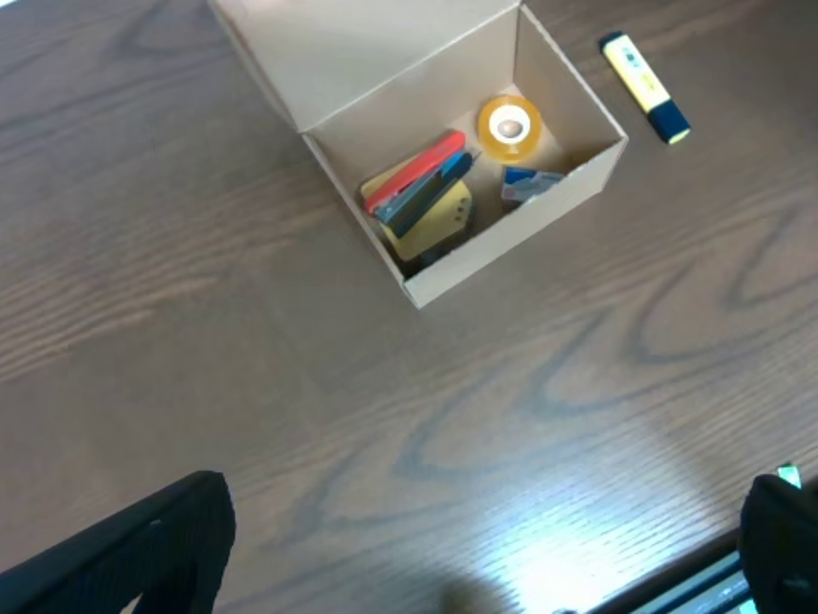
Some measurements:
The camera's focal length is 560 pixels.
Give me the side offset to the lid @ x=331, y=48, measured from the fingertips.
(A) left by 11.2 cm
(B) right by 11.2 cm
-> A
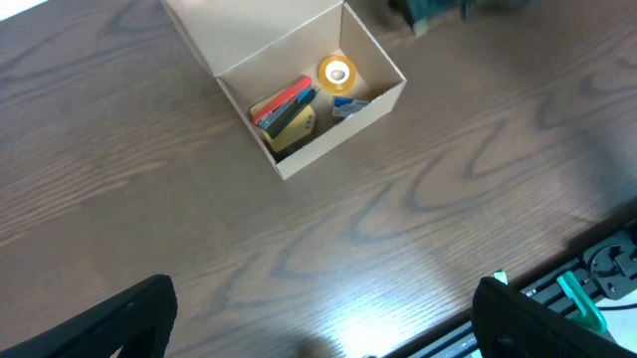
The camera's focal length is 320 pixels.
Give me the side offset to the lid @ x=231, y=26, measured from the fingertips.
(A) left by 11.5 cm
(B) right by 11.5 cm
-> A
